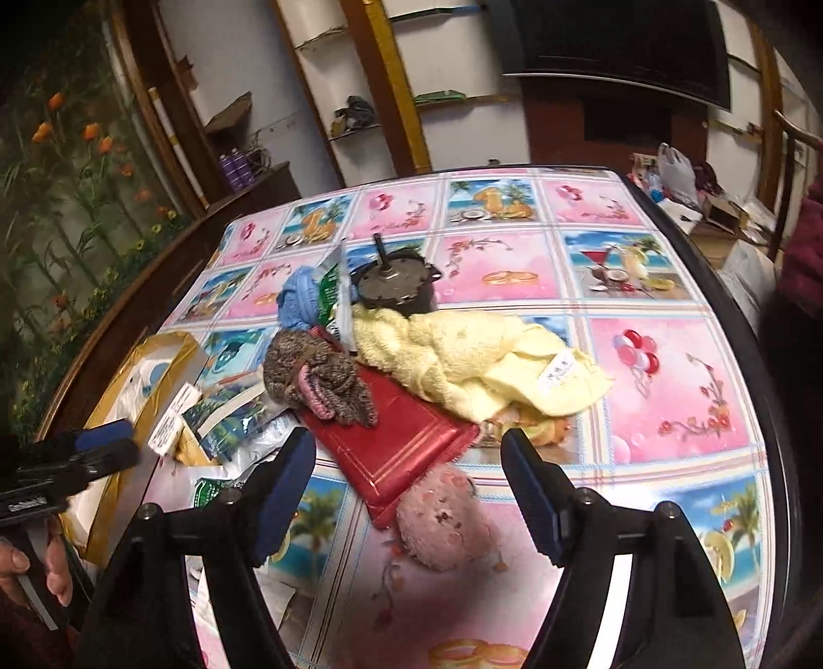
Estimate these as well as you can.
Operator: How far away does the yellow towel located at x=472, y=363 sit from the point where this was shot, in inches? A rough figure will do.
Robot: 7 in
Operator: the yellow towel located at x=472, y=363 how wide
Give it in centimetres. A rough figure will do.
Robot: 7 cm
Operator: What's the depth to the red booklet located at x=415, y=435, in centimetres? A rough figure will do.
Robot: 18 cm
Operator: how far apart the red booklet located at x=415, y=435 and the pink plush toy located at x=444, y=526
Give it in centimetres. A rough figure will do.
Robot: 6 cm
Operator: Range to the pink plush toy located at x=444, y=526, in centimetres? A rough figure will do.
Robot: 14 cm
